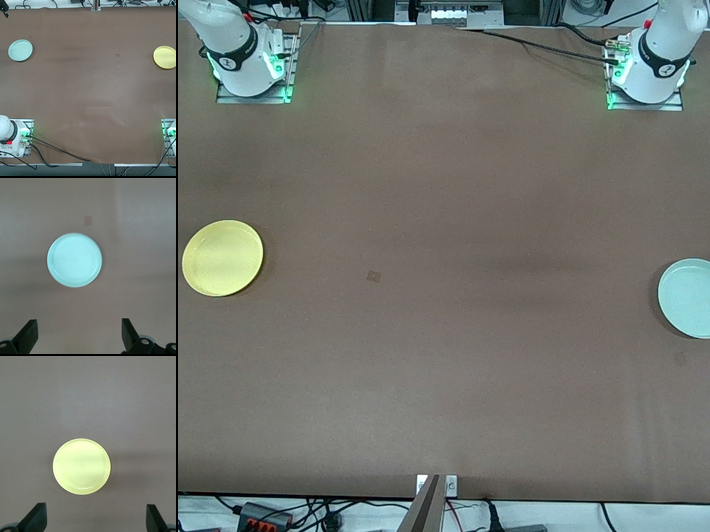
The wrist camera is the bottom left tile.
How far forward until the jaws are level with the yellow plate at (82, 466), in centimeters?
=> 39.6 cm
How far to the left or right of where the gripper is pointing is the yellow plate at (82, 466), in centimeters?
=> 7.4 cm to the left
